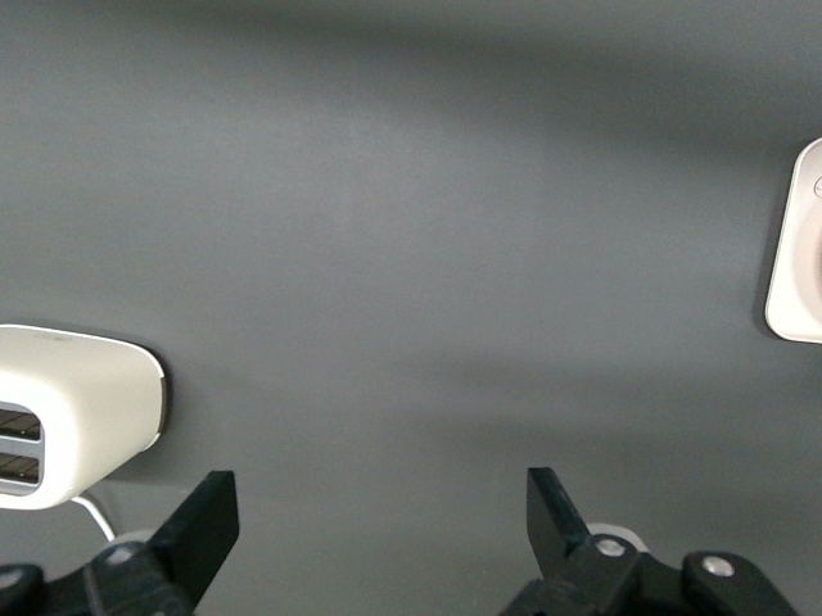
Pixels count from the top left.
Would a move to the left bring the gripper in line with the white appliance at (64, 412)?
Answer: Yep
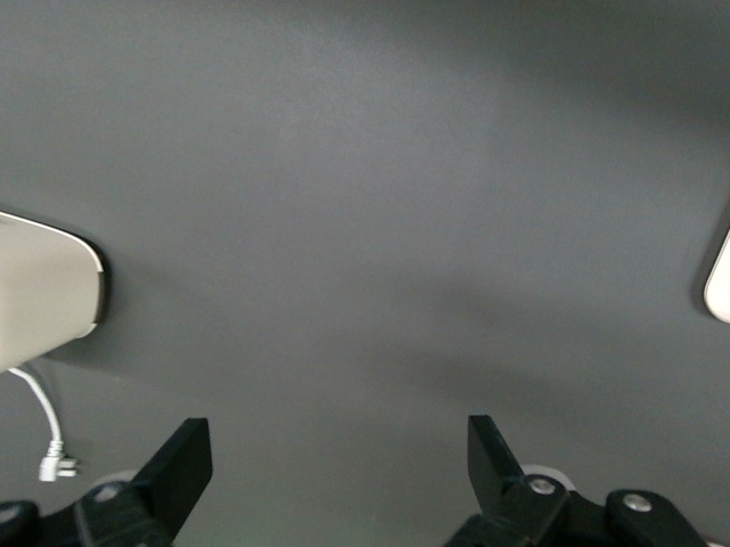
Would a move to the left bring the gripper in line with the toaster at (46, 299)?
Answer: Yep
